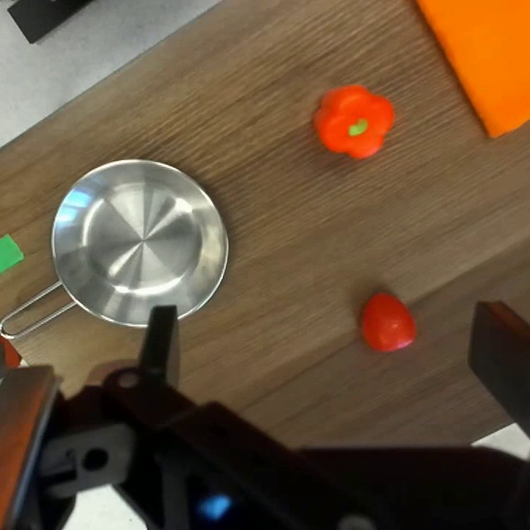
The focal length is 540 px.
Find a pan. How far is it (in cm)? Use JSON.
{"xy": [137, 234], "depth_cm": 43.8}
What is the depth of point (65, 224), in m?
0.419
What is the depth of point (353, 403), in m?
0.498
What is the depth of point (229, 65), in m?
0.398
